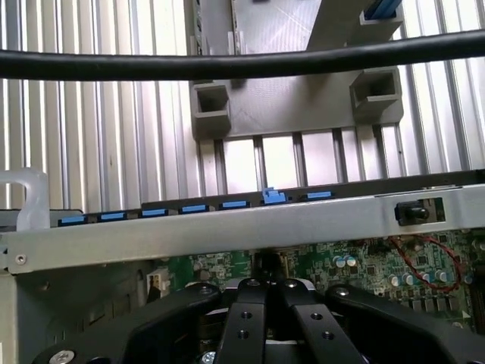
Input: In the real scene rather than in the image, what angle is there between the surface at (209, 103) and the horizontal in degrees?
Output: 70 degrees
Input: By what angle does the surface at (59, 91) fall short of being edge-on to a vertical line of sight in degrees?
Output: 90 degrees
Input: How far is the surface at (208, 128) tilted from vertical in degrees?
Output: 9 degrees
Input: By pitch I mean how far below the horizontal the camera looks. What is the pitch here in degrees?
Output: 84 degrees
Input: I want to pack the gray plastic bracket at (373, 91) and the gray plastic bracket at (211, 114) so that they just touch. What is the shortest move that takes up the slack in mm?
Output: 116 millimeters
